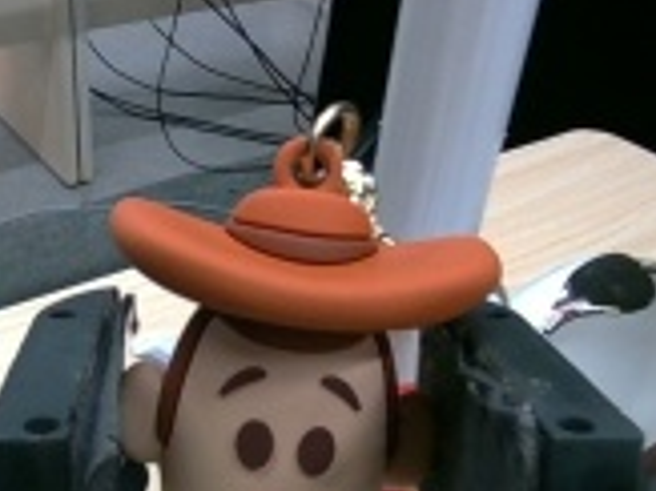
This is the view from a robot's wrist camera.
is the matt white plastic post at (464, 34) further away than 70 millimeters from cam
yes
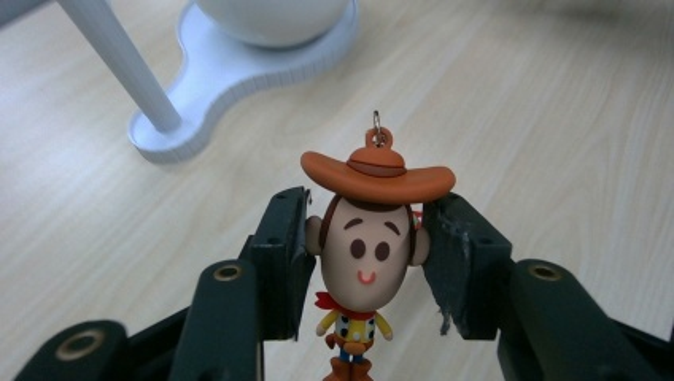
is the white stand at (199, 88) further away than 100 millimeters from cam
yes
